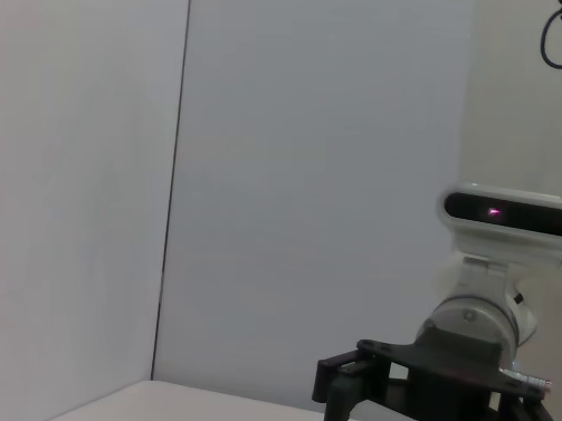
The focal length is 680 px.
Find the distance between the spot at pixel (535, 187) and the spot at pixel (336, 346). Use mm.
Roughly 877 millimeters.

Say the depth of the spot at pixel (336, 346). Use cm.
Roughly 89.6 centimeters.

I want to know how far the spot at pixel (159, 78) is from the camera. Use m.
Roughly 0.870 meters.

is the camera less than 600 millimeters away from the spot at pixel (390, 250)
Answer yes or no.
No.

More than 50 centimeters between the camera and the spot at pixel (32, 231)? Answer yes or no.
Yes.

